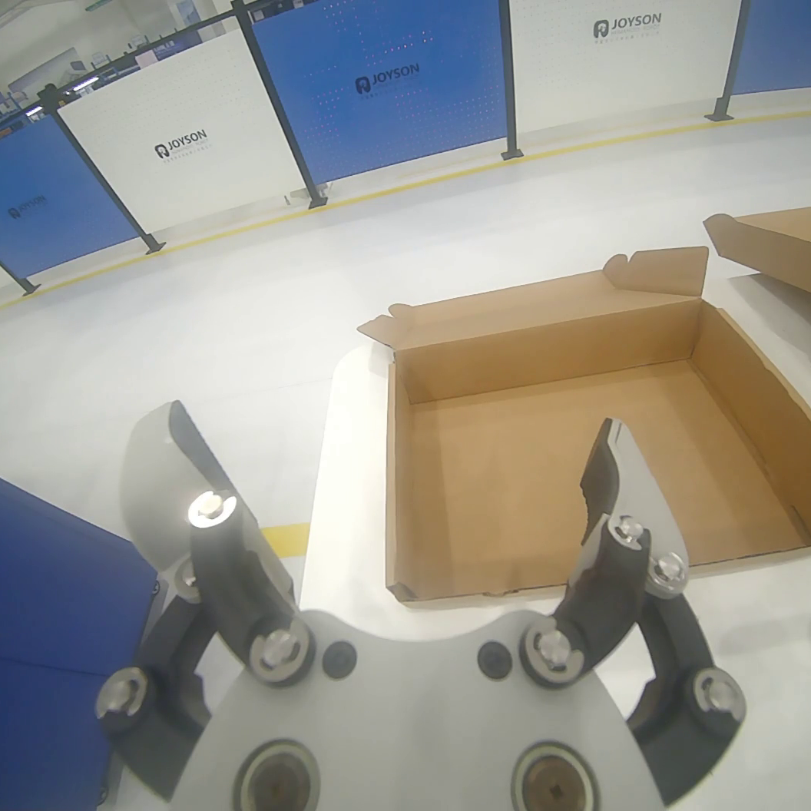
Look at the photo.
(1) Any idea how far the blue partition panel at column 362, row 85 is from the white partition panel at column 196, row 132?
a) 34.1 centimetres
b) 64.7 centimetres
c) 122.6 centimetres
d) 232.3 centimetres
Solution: c
